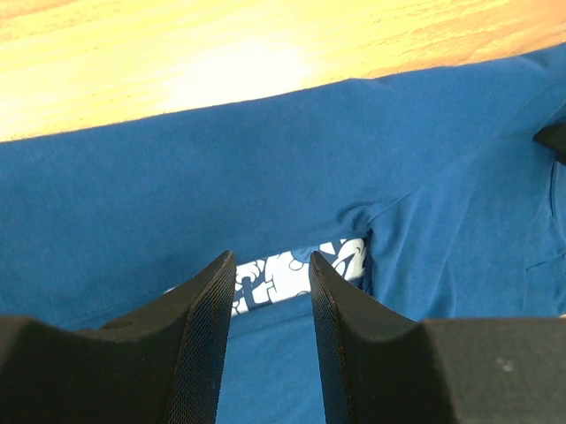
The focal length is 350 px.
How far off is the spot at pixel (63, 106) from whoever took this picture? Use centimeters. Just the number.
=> 15
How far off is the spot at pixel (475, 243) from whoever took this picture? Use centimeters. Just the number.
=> 26
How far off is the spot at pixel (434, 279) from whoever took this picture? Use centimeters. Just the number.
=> 23
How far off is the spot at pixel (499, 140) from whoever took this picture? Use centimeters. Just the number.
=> 25
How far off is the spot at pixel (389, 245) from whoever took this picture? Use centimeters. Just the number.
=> 21
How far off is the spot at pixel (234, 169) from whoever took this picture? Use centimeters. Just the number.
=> 18
